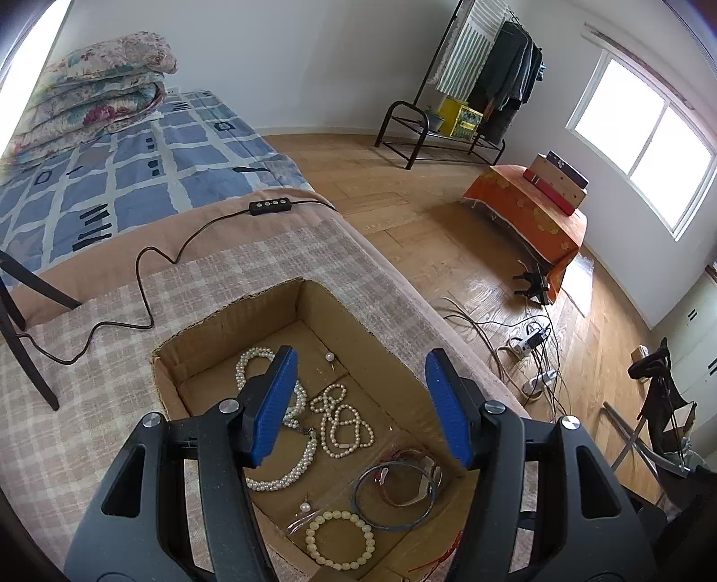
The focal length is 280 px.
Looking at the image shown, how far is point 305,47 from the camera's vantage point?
1069 millimetres

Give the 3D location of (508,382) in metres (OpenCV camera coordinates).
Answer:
(0.466, 0.313, 0.735)

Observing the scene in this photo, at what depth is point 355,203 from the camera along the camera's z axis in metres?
1.135

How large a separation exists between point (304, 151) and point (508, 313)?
127.7 cm

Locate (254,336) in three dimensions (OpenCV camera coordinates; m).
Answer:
(-0.102, 0.052, 0.251)

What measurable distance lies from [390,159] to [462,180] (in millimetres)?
590

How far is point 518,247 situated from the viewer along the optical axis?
1.371 meters

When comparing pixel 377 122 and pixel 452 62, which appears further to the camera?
pixel 377 122

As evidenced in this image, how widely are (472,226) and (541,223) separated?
383mm

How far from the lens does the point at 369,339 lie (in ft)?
0.786

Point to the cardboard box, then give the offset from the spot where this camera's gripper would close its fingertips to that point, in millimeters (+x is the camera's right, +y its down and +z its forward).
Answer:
(309, 298), offset (-48, -19, 136)

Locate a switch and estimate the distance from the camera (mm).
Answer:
[267, 207], 401 mm

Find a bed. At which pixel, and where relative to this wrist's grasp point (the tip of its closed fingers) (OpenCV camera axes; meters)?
(135,175), offset (-0.469, -0.259, 0.270)

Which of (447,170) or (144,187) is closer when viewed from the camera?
(144,187)

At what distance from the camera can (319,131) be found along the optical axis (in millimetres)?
1612

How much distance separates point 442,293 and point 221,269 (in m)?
0.762

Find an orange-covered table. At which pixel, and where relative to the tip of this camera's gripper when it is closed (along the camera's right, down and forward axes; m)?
(529, 211), offset (0.888, -0.408, 1.085)

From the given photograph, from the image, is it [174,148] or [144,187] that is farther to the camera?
[174,148]

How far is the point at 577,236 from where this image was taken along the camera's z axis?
1.145 meters

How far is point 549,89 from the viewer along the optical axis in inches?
72.22

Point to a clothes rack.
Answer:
(475, 85)

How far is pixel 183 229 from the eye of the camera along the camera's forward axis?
1.078 feet
